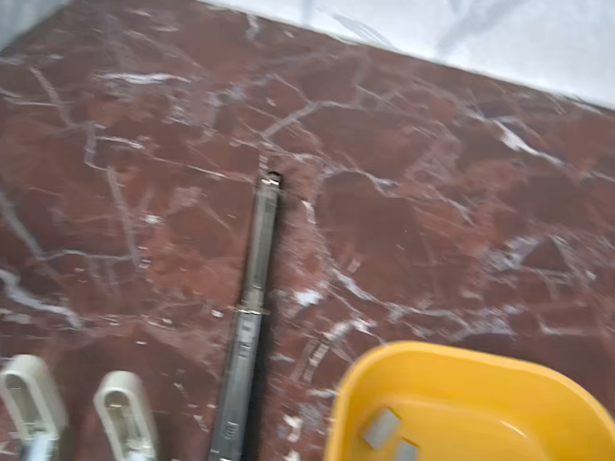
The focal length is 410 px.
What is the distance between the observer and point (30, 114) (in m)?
0.501

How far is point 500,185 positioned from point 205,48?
0.413m

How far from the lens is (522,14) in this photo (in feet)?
1.706

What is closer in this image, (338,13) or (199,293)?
(199,293)

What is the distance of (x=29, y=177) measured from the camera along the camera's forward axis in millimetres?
439

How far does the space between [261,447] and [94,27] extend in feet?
1.968

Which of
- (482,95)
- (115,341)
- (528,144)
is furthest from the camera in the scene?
(482,95)

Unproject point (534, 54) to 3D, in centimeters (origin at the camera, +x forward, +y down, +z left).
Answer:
(53.9, -20.2, -28.2)

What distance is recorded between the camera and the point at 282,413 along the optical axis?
0.291m

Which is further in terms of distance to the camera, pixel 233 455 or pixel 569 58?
pixel 569 58

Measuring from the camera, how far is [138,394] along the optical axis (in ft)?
0.805

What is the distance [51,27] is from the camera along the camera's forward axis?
24.19 inches

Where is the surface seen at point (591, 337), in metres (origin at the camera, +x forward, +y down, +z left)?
(0.329, 0.082, -0.229)

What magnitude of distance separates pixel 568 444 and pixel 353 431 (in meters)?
0.137

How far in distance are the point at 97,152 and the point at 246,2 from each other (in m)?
0.347

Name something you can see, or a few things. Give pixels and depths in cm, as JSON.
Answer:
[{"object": "mini staplers", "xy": [29, 404], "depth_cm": 25.7}, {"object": "desk", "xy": [490, 207], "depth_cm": 40.9}]

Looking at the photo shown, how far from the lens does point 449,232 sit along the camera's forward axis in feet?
1.284

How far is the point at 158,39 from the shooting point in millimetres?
594
